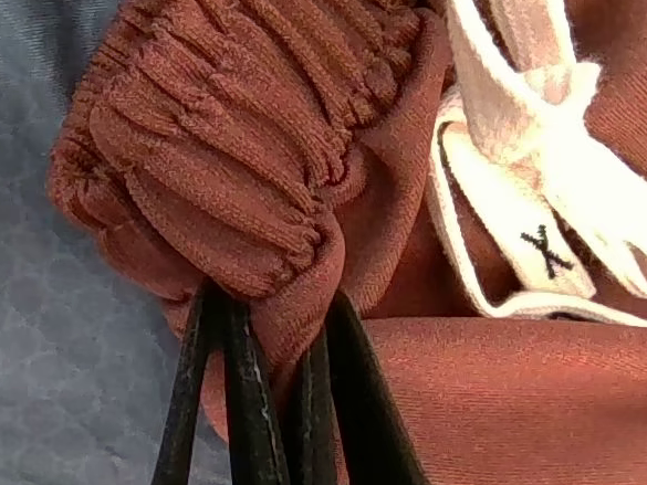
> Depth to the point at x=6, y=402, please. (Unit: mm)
117mm
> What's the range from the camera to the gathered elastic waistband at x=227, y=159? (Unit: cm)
10.8cm
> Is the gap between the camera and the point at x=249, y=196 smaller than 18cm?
Yes
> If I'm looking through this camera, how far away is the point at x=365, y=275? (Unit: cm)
12.8cm
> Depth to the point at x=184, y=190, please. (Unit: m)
0.105m
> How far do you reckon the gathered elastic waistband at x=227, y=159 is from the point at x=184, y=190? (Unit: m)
0.008m
